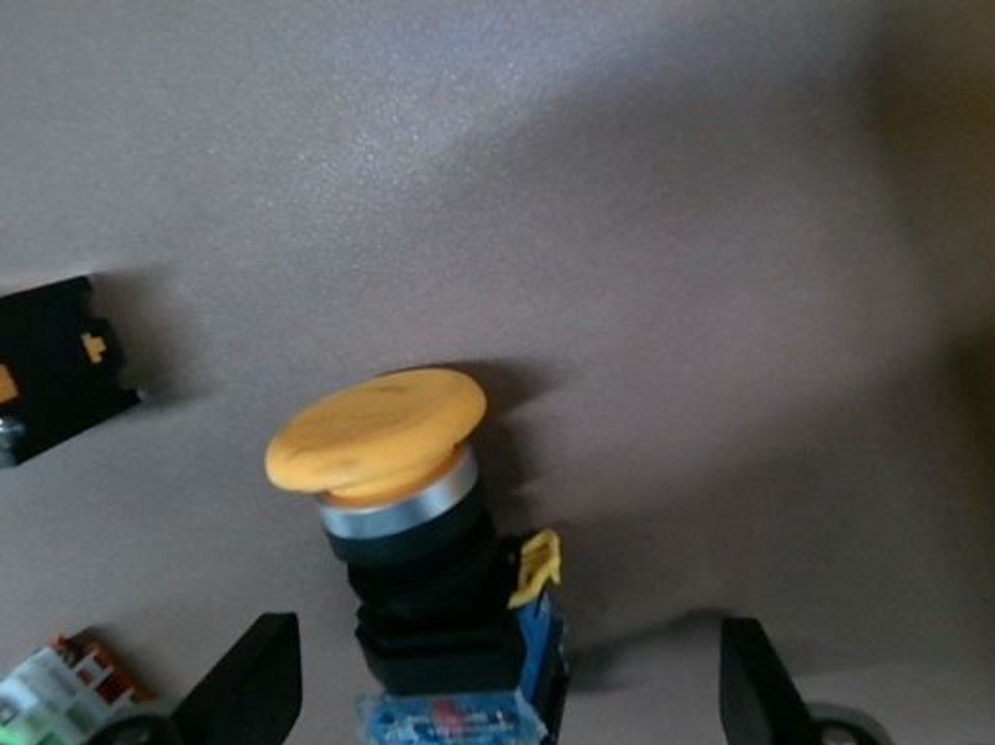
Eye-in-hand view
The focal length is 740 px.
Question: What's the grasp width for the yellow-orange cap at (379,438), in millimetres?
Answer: 37 millimetres

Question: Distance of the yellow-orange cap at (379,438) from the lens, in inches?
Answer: 4.7 inches

